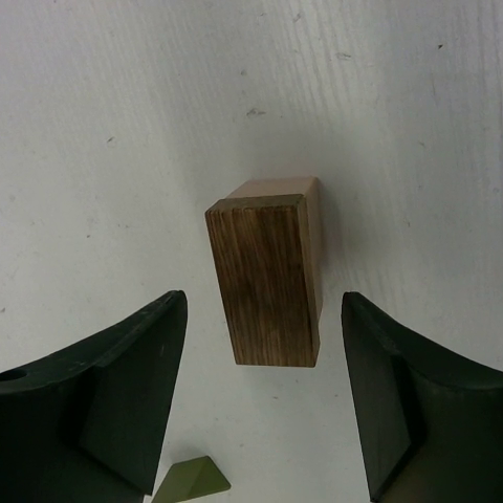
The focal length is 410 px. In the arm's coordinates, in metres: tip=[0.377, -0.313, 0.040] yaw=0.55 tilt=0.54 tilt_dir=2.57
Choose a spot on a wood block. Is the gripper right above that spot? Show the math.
Wood block: at (265, 278)
Spot straight below the gripper: (259, 322)
Offset right in the picture ~ 0.006 m
Offset up in the picture ~ 0.023 m
Picture right, in the arm's axes = (cos(yaw), sin(yaw)) = (cos(0.55), sin(0.55)) = (0.853, 0.523)
Picture up, in the arm's axes = (-sin(yaw), cos(yaw)) = (-0.523, 0.853)
Move = offset right * picture right + offset up * picture up = 0.006 * (0.853, 0.523) + 0.023 * (-0.523, 0.853) = (-0.007, 0.023) m
Target = tip + move = (0.377, -0.313) + (-0.007, 0.023) = (0.370, -0.290) m
Distance to move = sqrt((-0.007)**2 + 0.023**2) = 0.024 m
Lined up (within 0.02 m)? 0.024 >= 0.02, so no
